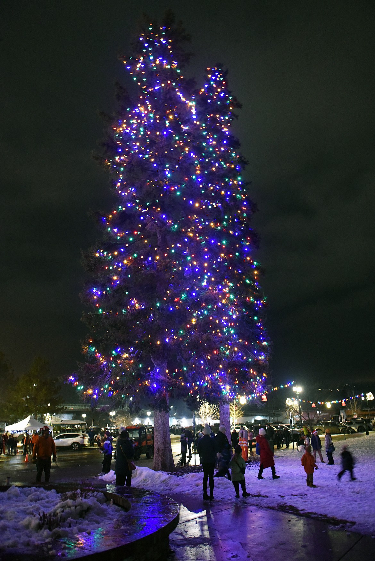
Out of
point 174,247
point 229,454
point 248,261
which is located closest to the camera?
point 229,454

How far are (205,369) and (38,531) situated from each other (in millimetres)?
11468

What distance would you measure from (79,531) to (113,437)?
1489 inches

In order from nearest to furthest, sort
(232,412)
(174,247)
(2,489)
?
(2,489) < (174,247) < (232,412)

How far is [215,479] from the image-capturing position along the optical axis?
12.2m

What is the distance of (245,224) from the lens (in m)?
22.2

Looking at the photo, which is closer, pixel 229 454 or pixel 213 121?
pixel 229 454

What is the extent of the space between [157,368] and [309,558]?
37.0 ft

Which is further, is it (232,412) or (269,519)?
(232,412)

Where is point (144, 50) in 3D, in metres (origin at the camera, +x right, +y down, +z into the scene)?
(-2.50, -13.28, 21.78)

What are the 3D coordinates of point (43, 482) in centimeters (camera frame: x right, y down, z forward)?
(-398, 560, 1047)

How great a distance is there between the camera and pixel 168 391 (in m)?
16.3

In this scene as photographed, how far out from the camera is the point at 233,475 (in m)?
9.73

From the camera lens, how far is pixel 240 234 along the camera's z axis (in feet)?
70.1

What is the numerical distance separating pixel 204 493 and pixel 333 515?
3.45 meters

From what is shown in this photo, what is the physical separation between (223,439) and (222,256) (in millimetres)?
9839

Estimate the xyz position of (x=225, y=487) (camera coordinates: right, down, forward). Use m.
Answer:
(1.11, 6.03, 11.02)

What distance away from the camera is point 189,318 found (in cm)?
1642

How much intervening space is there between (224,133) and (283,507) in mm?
19650

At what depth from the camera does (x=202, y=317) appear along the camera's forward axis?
55.7 feet

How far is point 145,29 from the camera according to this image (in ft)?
73.9

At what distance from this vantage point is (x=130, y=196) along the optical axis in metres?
19.5

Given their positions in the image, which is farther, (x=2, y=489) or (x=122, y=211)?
(x=122, y=211)
